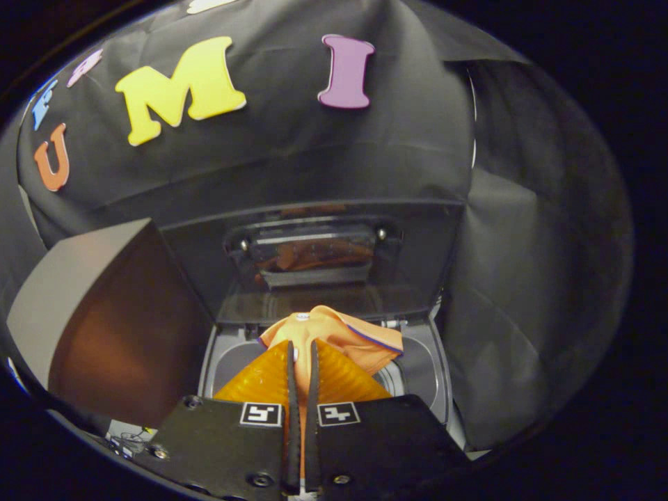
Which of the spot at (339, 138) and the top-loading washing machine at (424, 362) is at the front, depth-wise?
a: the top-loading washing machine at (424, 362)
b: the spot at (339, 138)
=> a: the top-loading washing machine at (424, 362)
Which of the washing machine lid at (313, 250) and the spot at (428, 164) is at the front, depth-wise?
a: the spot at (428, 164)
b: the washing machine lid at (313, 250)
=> b: the washing machine lid at (313, 250)
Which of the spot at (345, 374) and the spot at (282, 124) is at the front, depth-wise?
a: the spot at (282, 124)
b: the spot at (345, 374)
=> b: the spot at (345, 374)
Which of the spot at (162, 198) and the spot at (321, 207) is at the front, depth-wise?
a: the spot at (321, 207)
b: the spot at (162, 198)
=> a: the spot at (321, 207)
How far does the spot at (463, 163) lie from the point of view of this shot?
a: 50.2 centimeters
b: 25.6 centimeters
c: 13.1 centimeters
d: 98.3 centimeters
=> a: 50.2 centimeters
